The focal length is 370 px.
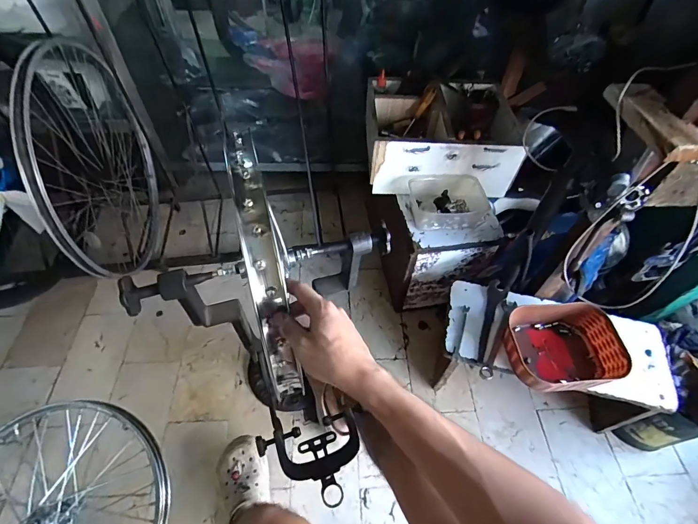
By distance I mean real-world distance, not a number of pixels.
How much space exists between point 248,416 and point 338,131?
890 mm

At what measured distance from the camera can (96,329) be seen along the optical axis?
101.3cm

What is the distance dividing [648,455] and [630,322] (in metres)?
0.35

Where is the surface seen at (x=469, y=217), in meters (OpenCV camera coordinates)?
(0.290, -0.107, 0.896)

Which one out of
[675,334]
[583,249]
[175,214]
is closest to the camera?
[583,249]

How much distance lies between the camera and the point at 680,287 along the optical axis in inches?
33.61

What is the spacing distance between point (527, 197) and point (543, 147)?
0.473 ft

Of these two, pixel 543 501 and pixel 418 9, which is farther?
pixel 418 9

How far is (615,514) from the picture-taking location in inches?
31.45

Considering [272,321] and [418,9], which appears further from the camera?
[418,9]

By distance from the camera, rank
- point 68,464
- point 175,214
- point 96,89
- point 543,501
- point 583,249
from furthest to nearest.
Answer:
point 175,214
point 96,89
point 68,464
point 583,249
point 543,501

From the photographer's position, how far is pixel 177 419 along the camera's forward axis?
888 millimetres

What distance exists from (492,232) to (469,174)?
0.15 m

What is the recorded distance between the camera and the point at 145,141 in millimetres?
1165

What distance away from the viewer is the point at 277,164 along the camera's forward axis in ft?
4.12

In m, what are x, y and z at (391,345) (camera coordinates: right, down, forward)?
(0.118, 0.229, 1.025)

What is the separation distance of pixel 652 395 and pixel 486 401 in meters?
0.34

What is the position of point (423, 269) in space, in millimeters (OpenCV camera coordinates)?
(188, 19, 932)

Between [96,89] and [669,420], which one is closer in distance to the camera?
[669,420]

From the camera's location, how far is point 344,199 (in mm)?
1252

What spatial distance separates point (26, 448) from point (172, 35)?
1257mm

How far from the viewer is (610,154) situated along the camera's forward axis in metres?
0.57

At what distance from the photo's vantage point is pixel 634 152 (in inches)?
21.75
